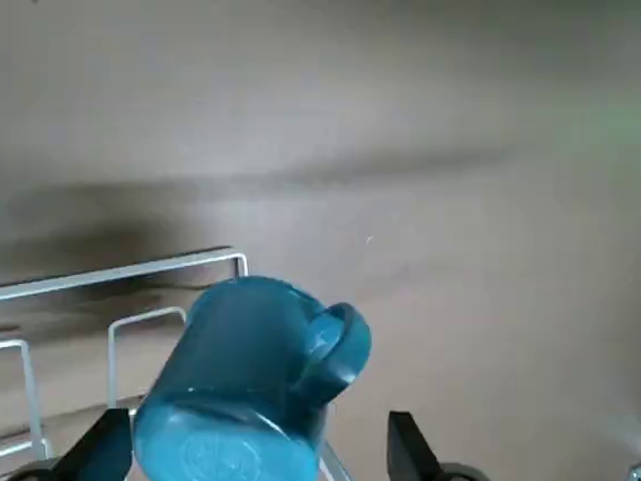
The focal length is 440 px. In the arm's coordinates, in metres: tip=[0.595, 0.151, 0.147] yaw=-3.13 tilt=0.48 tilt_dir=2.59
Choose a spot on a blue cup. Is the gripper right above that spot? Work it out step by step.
Blue cup: at (231, 416)
Going straight down, the gripper lands at: (261, 417)
Offset right in the image ≈ -0.015 m
Offset up in the image ≈ 0.016 m
Image right, in the arm's axes = (cos(yaw), sin(yaw)) = (cos(-3.13), sin(-3.13)) = (-1.000, -0.012)
Image up, in the arm's axes = (-sin(yaw), cos(yaw)) = (0.012, -1.000)
Move = offset right · image right + offset up · image up = -0.015 · (-1.000, -0.012) + 0.016 · (0.012, -1.000) = (0.015, -0.016) m
Goal = tip + move = (0.595, 0.151) + (0.015, -0.016) = (0.610, 0.135) m
Length of the move = √(0.015² + (-0.016)²) = 0.022 m
Lined up (within 0.02 m)? 0.022 ≥ 0.02, so no
